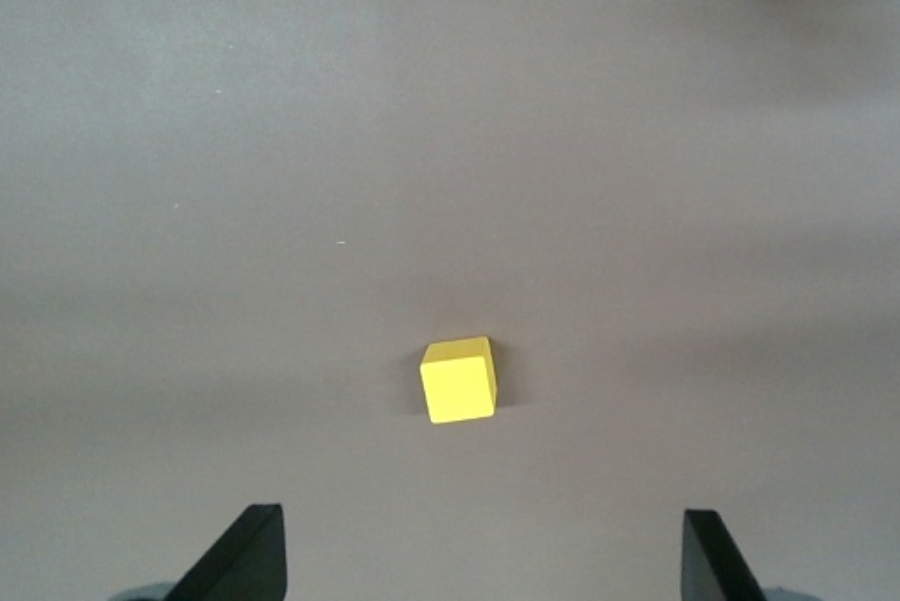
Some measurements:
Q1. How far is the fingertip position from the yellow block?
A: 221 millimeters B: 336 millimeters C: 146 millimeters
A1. B

